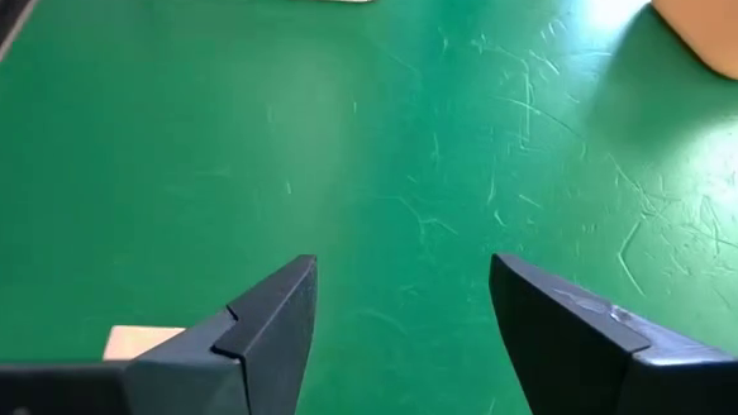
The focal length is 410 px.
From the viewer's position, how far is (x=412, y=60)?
0.281 metres

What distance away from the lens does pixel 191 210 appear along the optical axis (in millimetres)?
213

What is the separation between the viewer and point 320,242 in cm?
21.1

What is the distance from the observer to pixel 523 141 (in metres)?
0.256

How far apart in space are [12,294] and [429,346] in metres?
0.191

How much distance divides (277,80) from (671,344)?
0.812 ft

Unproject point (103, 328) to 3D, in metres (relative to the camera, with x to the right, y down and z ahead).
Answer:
(-0.118, 0.054, 0.183)

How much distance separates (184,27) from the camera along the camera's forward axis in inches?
10.85

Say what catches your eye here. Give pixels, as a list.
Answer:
- block (143, 342)

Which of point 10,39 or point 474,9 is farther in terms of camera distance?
point 474,9

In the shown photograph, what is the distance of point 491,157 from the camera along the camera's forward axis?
248mm

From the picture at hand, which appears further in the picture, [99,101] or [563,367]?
[99,101]

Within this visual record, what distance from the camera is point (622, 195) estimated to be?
9.57 inches

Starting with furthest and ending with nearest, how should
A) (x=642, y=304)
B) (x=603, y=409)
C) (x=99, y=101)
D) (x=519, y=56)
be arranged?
(x=519, y=56) > (x=99, y=101) > (x=642, y=304) > (x=603, y=409)

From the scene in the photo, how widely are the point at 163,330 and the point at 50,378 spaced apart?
0.161 metres

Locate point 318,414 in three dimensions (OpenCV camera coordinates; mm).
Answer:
(-21, 88, 174)

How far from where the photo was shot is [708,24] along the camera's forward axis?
290 millimetres

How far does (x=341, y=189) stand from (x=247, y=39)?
13.1 centimetres
